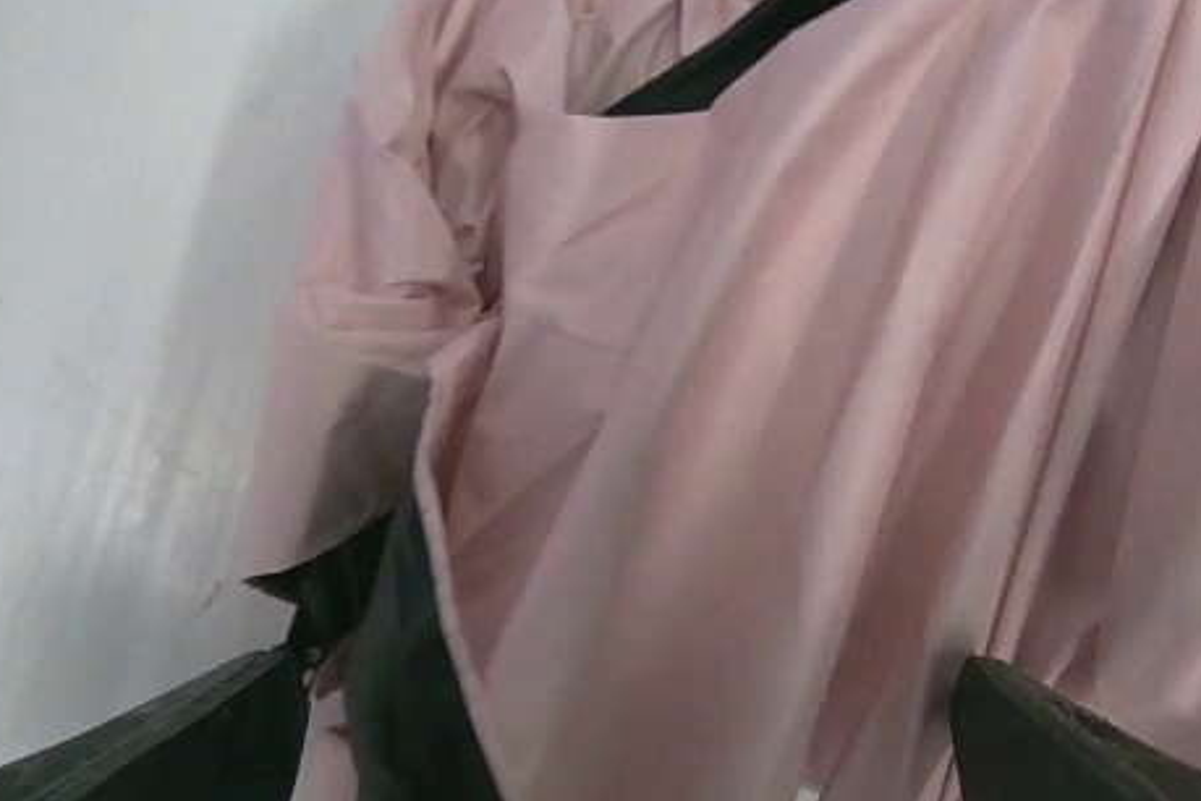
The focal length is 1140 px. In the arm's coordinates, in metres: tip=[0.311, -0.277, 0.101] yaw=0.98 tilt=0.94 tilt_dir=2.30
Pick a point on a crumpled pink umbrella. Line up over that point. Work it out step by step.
Crumpled pink umbrella: at (854, 485)
Going straight down, the gripper lands at: (631, 673)
Error right in the image ≈ 0.019 m
Error up in the image ≈ 0.024 m
Image right, in the arm's axes = (cos(yaw), sin(yaw)) = (cos(0.98), sin(0.98)) = (0.557, 0.830)
Image up, in the arm's axes = (-sin(yaw), cos(yaw)) = (-0.830, 0.557)
Move = error right * image right + error up * image up = 0.019 * (0.557, 0.830) + 0.024 * (-0.830, 0.557) = (-0.009, 0.029) m
Target = tip + move = (0.311, -0.277) + (-0.009, 0.029) = (0.302, -0.248) m
Length of the move = sqrt((-0.009)^2 + 0.029^2) = 0.030 m
Already lined up (within 0.02 m)? 0.030 >= 0.02, so no
